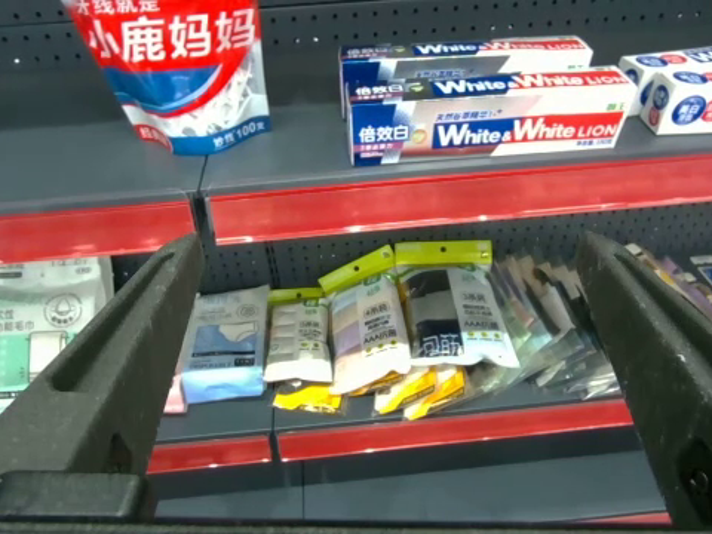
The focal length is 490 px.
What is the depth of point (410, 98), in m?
0.367
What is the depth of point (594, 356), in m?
0.715
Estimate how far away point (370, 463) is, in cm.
104.6
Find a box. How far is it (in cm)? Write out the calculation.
Pixel: (549, 111)
Endpoints: (347, 125), (627, 105)
Span in pixels = sqrt((627 - 347)^2 + (125 - 105)^2) = 281 px
Physical span ≈ 22.3 cm
Distance = focal length * physical span / span in pixels = 490 * 22.3 / 281 = 38.9 cm
